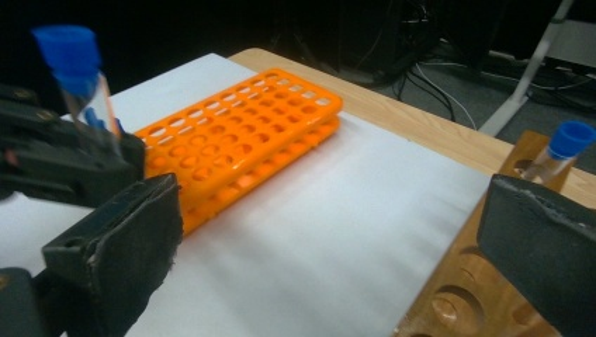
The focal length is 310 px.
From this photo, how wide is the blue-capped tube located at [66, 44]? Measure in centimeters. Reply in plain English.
Probably around 1.5 centimeters.

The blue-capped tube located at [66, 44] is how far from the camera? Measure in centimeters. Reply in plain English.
Roughly 9.6 centimeters.

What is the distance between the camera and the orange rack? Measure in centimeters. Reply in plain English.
I'd estimate 30.8 centimeters.

